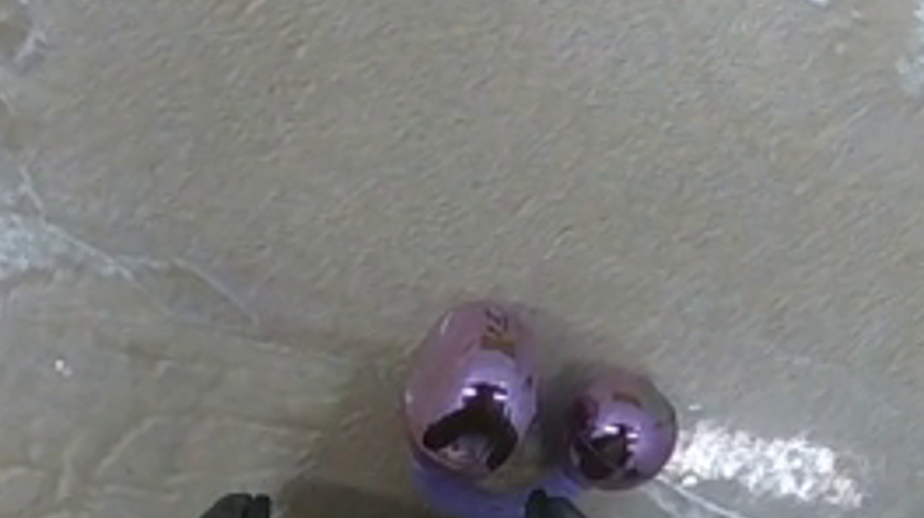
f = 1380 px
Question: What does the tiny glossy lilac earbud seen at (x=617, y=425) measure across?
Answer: About 12 mm across.

